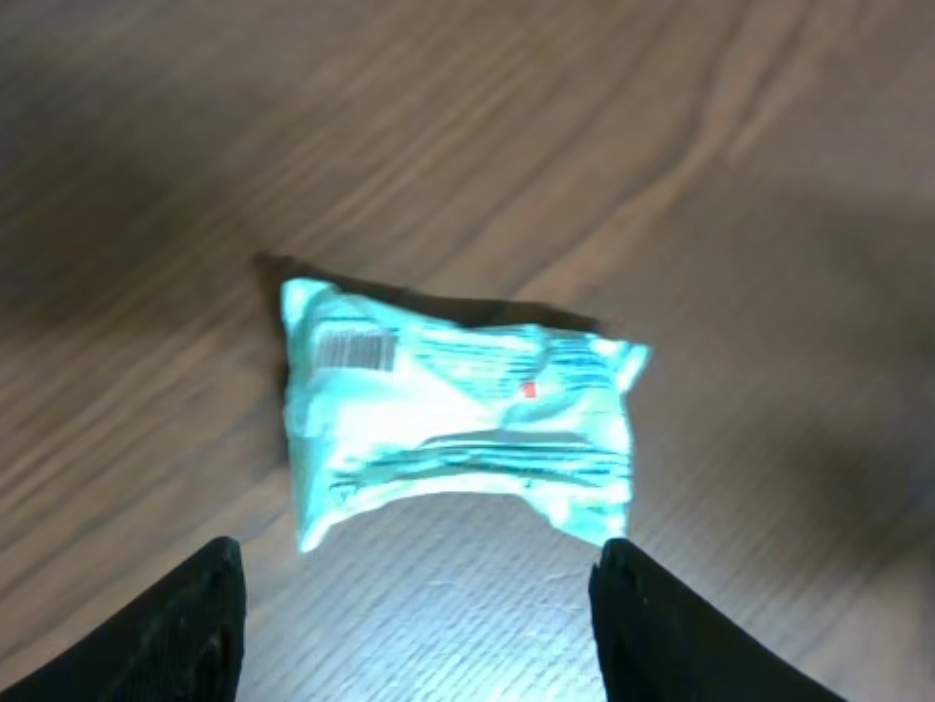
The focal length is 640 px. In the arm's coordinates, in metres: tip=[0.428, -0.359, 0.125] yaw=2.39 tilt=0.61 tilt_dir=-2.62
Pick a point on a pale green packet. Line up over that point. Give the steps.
Pale green packet: at (437, 408)
Spot straight below the gripper: (349, 506)
Gap right in the image: about 0.026 m
Gap up in the image: about 0.028 m
Image right, in the arm's axes = (cos(yaw), sin(yaw)) = (cos(2.39), sin(2.39)) = (-0.731, 0.683)
Image up, in the arm's axes = (-sin(yaw), cos(yaw)) = (-0.683, -0.731)
Move = gap right * image right + gap up * image up = 0.026 * (-0.731, 0.683) + 0.028 * (-0.683, -0.731) = (-0.038, -0.003) m
Target = tip + move = (0.428, -0.359) + (-0.038, -0.003) = (0.390, -0.362) m
Distance to move = sqrt((-0.038)^2 + (-0.003)^2) = 0.038 m
Lined up to begin with (within 0.02 m)? 0.038 >= 0.02, so no
